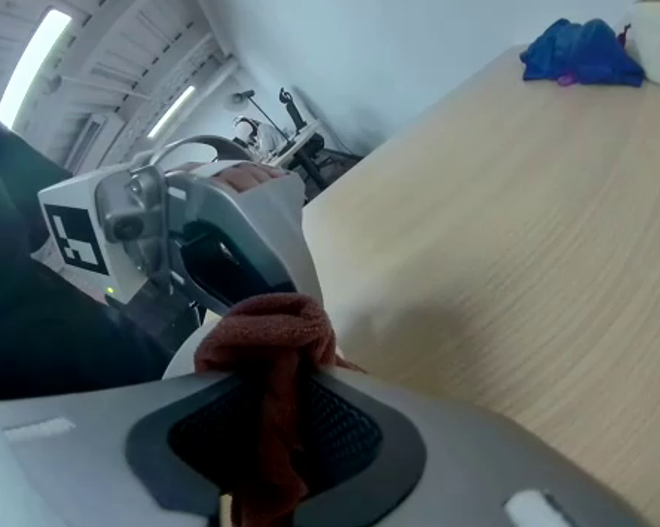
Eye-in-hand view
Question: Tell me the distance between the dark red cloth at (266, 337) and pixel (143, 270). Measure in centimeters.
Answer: The distance is about 11.4cm.

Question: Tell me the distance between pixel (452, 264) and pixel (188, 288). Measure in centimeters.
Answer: The distance is about 21.7cm.

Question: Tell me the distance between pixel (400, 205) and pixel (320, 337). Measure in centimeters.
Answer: The distance is about 23.7cm.

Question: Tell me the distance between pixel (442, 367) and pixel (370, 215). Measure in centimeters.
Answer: The distance is about 21.9cm.

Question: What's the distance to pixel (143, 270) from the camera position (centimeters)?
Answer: 12.8cm.

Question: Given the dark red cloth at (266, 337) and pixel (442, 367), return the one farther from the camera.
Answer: Probably pixel (442, 367).

